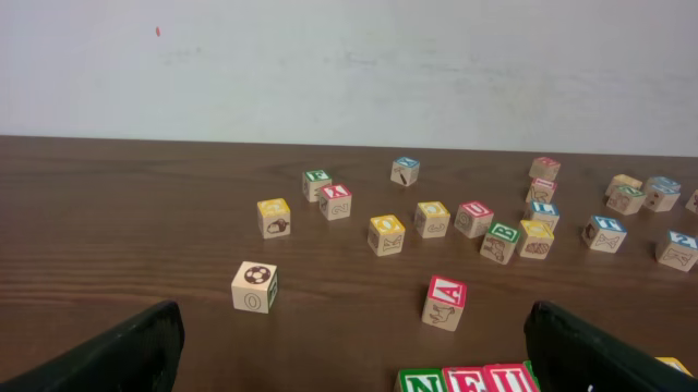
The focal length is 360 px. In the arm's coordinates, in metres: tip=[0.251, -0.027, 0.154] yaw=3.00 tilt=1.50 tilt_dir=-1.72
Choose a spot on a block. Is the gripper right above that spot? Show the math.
Block: pixel (255, 281)
Spot straight below the gripper: below the image
Offset right in the image ≈ -0.065 m
Offset up in the image ≈ 0.148 m
Image right, in the arm's axes = (cos(yaw), sin(yaw)) = (cos(3.00), sin(3.00)) = (-0.990, 0.141)
Image up, in the arm's axes = (-sin(yaw), cos(yaw)) = (-0.141, -0.990)
Move = offset right * image right + offset up * image up = -0.065 * (-0.990, 0.141) + 0.148 * (-0.141, -0.990) = (0.043, -0.156) m
Goal = tip + move = (0.251, -0.027) + (0.043, -0.156) = (0.294, -0.183) m
Length of the move = sqrt(0.043^2 + (-0.156)^2) = 0.162 m
Lined up (within 0.02 m)? 0.162 >= 0.02, so no
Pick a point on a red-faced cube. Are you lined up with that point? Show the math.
Red-faced cube: pixel (335, 195)
Spot straight below the gripper: below the image
Offset right in the image ≈ -0.006 m
Offset up in the image ≈ 0.295 m
Image right, in the arm's axes = (cos(yaw), sin(yaw)) = (cos(3.00), sin(3.00)) = (-0.990, 0.141)
Image up, in the arm's axes = (-sin(yaw), cos(yaw)) = (-0.141, -0.990)
Move = offset right * image right + offset up * image up = -0.006 * (-0.990, 0.141) + 0.295 * (-0.141, -0.990) = (-0.036, -0.293) m
Goal = tip + move = (0.251, -0.027) + (-0.036, -0.293) = (0.215, -0.320) m
Length of the move = sqrt((-0.036)^2 + (-0.293)^2) = 0.295 m
Lined up (within 0.02 m)? 0.295 >= 0.02, so no
